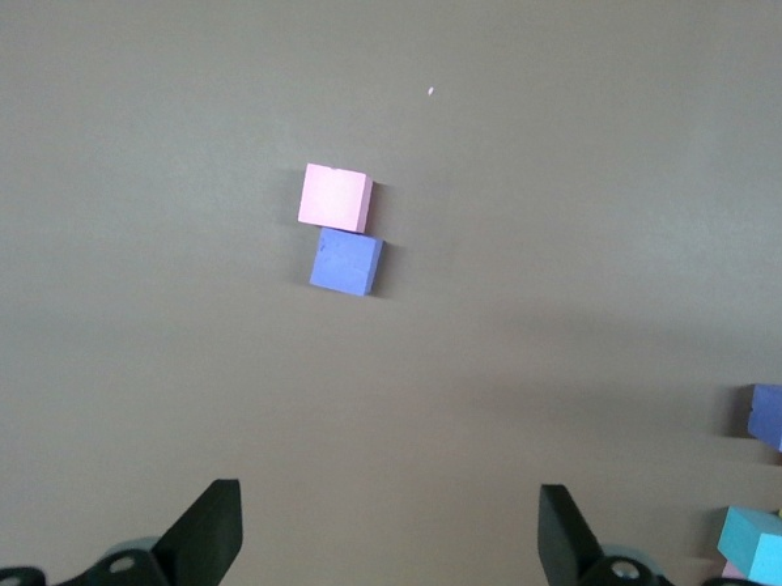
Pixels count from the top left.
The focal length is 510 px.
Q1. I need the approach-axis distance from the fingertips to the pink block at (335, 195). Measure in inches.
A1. About 14.7 in.

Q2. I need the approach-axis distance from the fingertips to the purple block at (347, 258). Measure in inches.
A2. About 14.8 in.

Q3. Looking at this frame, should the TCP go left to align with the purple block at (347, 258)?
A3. yes

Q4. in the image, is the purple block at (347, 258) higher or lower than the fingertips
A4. The purple block at (347, 258) is higher in the image.

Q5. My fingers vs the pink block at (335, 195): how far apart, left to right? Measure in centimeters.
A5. Approximately 8.0 cm to the left.

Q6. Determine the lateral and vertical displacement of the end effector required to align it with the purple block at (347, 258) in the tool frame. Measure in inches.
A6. The gripper should go 2.7 in to the left and 3.7 in up.

